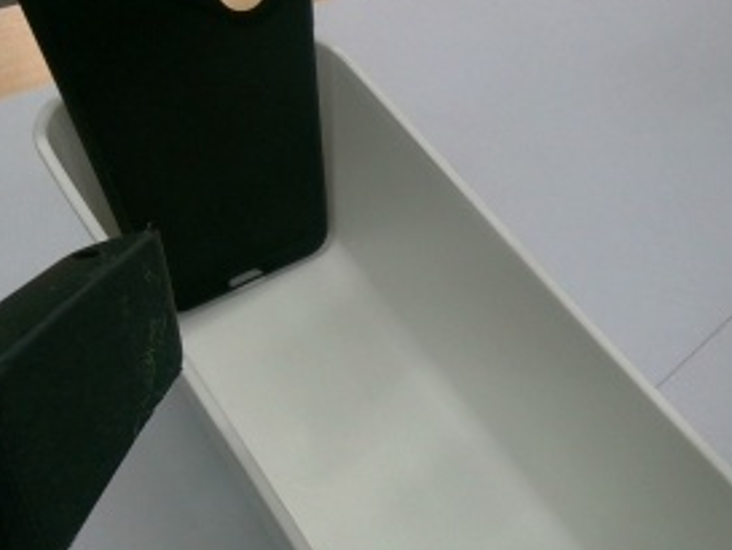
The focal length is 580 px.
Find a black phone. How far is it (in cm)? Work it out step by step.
Pixel: (183, 73)
Endpoints: (85, 147), (320, 130)
Apparent size = √((320 - 85)² + (147 - 130)²) = 236 px
True size ≈ 7.9 cm
Distance from the camera = focal length × true size / apparent size = 580 × 7.9 / 236 = 19.4 cm
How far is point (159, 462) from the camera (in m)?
0.209
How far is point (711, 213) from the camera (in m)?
0.322
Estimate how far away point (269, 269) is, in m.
0.250
